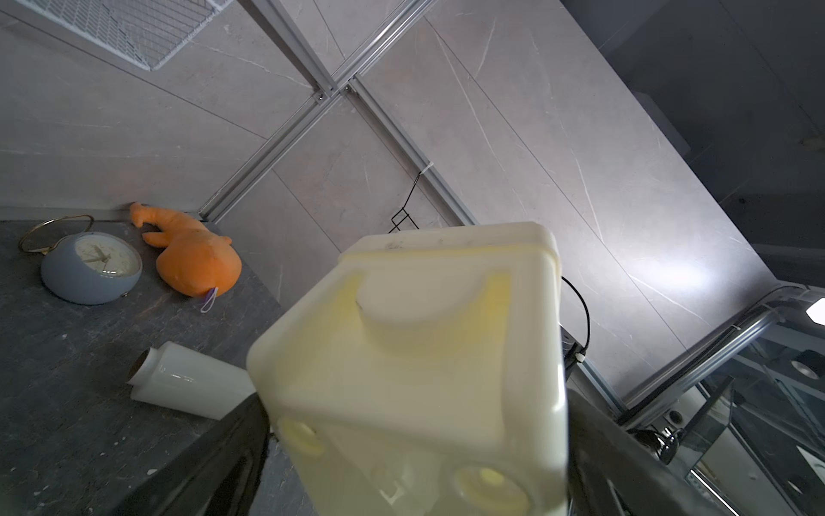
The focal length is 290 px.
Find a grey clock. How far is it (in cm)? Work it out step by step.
Pixel: (93, 265)
Opposite edges: (91, 231), (91, 304)
Size in the image = 304 − 231 = 73 px
Real size ≈ 8.8 cm
Depth = focal length × real size / size in the image = 290 × 8.8 / 73 = 35.0 cm
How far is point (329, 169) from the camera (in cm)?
72.9
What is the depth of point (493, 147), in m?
0.692
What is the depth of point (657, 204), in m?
0.673
